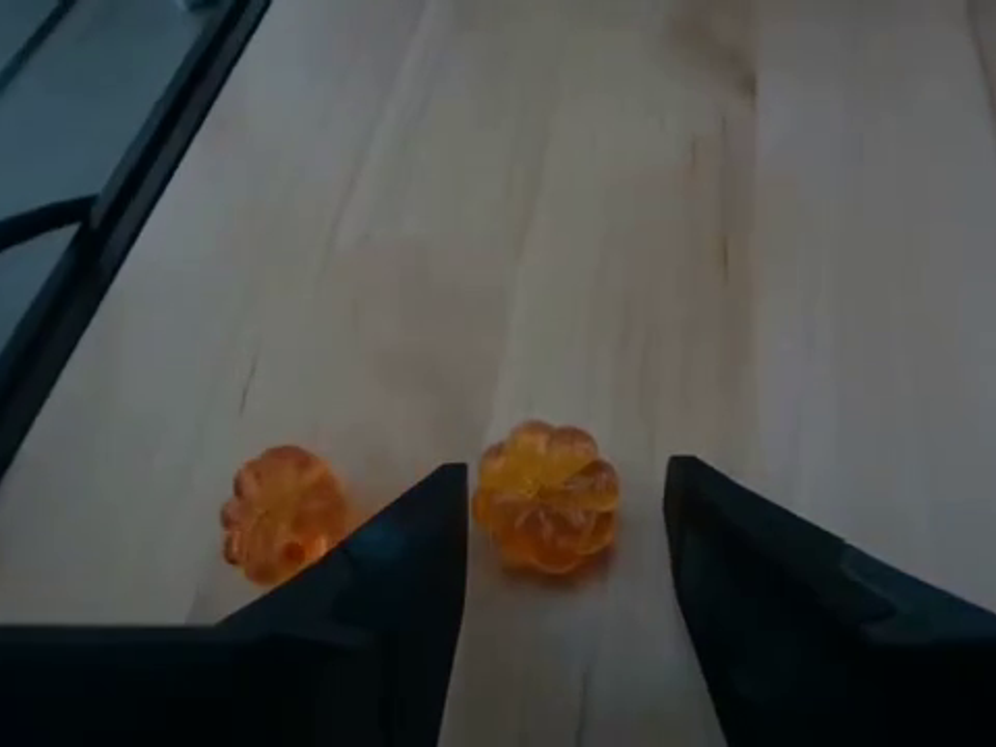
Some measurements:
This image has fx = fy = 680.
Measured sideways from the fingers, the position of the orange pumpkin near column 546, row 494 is 4 mm to the left.
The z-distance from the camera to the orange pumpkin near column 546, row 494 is 102 mm.
